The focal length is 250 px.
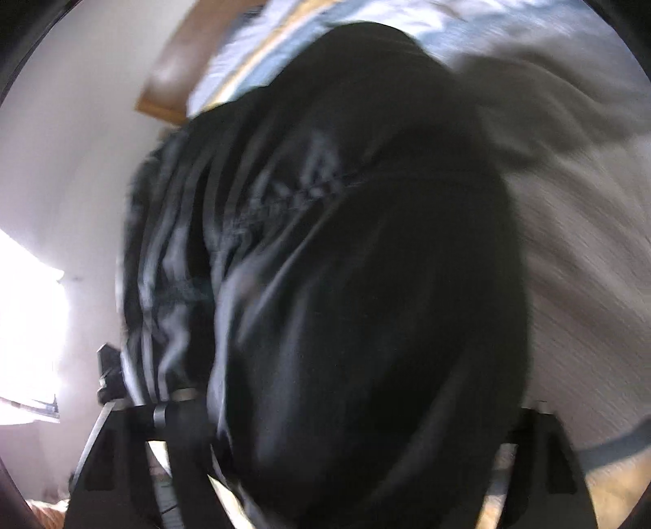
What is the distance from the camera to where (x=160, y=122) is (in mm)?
1203

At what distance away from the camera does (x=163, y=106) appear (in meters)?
1.038

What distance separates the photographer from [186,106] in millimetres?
1096

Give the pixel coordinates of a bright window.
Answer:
(25,317)

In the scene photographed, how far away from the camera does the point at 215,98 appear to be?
736mm
